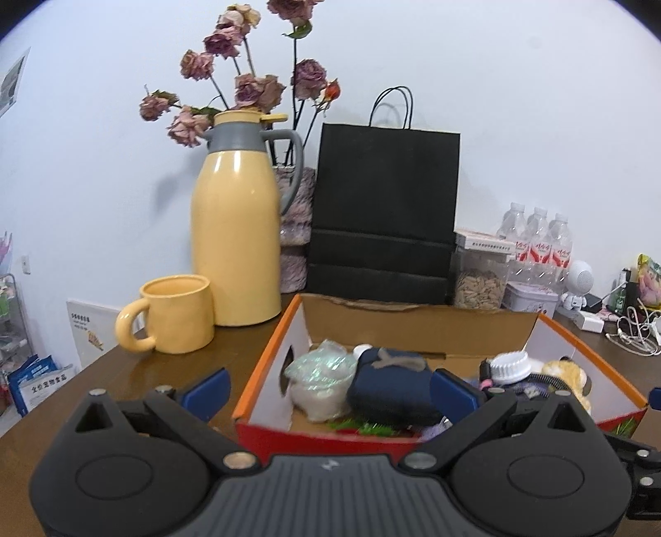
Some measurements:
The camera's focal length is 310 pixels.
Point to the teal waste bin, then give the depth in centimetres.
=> Can't see any teal waste bin.
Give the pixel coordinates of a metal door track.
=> No metal door track in this image.
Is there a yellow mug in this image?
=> Yep.
